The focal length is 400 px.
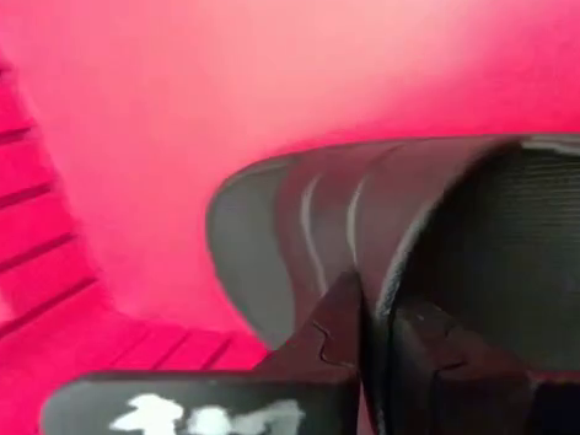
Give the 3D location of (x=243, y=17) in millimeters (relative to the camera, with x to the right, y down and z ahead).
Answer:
(-18, -81, 163)

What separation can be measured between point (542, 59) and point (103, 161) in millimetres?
205

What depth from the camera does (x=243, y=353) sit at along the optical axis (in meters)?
0.206

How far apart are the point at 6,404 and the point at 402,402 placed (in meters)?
0.197

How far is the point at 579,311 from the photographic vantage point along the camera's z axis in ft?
0.435

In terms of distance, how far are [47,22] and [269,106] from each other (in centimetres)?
12.0

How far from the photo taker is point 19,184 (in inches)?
8.72

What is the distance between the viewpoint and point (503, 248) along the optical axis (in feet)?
0.446

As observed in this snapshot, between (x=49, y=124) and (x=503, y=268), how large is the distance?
23.3 centimetres

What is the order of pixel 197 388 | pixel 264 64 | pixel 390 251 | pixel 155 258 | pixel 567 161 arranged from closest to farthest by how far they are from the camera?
pixel 197 388 < pixel 390 251 < pixel 567 161 < pixel 264 64 < pixel 155 258

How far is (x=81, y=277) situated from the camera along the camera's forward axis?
241mm

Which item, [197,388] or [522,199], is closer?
[197,388]

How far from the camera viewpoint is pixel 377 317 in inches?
3.32

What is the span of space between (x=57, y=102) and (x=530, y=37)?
220 mm

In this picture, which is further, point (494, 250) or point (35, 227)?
point (35, 227)

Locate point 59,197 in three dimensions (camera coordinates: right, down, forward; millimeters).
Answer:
(-130, -11, 237)

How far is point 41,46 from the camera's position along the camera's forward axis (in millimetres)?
207

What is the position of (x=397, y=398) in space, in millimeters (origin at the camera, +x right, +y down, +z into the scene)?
(21, 35, 75)

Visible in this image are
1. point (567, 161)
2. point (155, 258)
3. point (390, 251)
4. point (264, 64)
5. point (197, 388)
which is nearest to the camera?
point (197, 388)

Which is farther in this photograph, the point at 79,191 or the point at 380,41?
the point at 79,191

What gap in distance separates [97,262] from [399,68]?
202 mm

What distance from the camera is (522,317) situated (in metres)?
0.139

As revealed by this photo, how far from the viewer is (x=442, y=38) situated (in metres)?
0.135
